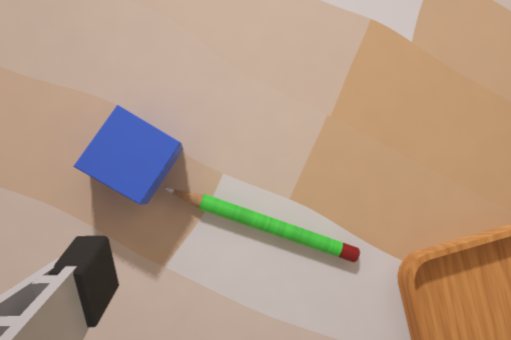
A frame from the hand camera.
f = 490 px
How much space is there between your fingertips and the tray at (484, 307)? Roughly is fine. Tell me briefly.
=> 7in in a straight line.
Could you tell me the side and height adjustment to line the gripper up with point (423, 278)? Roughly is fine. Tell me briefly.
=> You'd go 2in right and 4in down.
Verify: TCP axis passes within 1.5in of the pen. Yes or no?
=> no
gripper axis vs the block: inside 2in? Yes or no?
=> no
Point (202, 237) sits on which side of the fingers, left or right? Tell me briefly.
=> It's left for point (202, 237).
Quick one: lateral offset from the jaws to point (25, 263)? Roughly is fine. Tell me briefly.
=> Maybe 5in left.
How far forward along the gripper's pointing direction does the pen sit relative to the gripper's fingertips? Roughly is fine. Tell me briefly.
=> Still 4in.
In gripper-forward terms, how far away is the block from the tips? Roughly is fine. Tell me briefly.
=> It's 3in.
